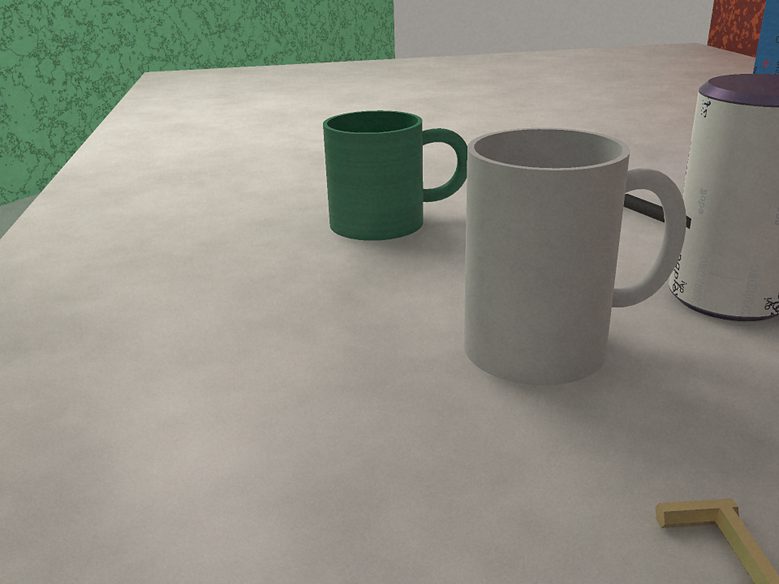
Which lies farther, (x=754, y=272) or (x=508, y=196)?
(x=754, y=272)

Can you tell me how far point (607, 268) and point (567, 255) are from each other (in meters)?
0.027

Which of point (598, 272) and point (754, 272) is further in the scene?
point (754, 272)

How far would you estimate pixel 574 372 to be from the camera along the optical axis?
1.161 ft

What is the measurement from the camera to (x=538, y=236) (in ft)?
1.054

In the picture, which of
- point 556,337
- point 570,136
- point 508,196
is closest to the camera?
point 508,196

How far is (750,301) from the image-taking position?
15.53 inches

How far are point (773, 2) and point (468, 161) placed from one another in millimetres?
367

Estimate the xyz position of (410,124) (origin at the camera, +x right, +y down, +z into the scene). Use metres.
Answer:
(0.015, -0.123, 0.541)

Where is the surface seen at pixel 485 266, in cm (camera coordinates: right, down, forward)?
(4.5, -1.2, 34.3)

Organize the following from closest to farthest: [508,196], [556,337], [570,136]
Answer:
[508,196] < [556,337] < [570,136]

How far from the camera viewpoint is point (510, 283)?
336 mm

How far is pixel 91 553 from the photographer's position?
10.45 inches

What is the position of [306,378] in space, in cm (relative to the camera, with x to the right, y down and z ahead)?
(-4.1, 4.3, 36.6)

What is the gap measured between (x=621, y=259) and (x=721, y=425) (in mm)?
179

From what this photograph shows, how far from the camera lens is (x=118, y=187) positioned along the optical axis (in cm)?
65.3

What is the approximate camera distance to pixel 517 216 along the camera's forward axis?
32.1cm

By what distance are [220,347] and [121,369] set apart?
0.051 m

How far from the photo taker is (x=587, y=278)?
0.333m

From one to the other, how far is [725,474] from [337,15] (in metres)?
4.917

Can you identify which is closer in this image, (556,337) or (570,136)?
(556,337)

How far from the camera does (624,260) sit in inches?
18.96

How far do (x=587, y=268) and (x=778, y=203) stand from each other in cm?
11.9
